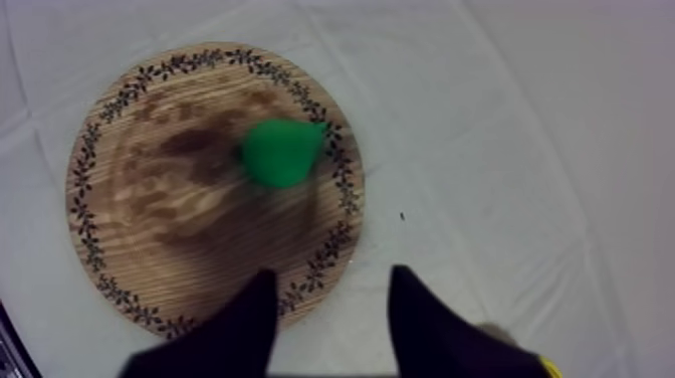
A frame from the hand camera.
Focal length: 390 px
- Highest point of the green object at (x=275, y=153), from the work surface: 55 millimeters.
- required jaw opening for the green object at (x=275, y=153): 65 millimeters.
